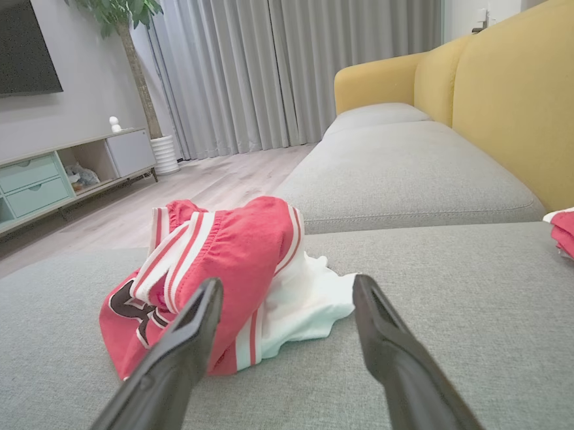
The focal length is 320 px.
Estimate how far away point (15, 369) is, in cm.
28.9
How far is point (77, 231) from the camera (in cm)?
208.0
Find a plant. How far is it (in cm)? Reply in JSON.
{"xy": [139, 15], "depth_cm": 273.0}
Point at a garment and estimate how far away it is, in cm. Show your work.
Position in the image: (238, 245)
Endpoints: (223, 211), (230, 373)
Size in the image = sqrt((230 - 223)^2 + (373 - 211)^2) = 162 px
True size: about 11.7 cm
Depth = focal length * true size / size in the image = 320 * 11.7 / 162 = 23.1 cm
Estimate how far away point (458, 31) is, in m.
2.348
